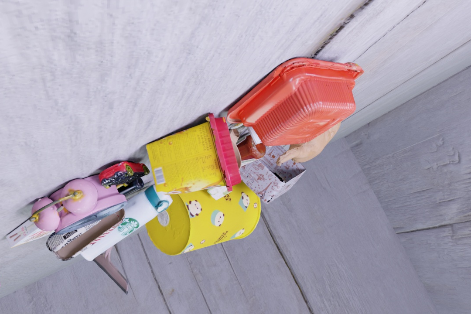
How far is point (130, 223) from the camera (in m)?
0.854
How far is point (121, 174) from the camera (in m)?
0.616
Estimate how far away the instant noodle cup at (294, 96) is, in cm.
61.2
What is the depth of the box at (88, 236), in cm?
81.7
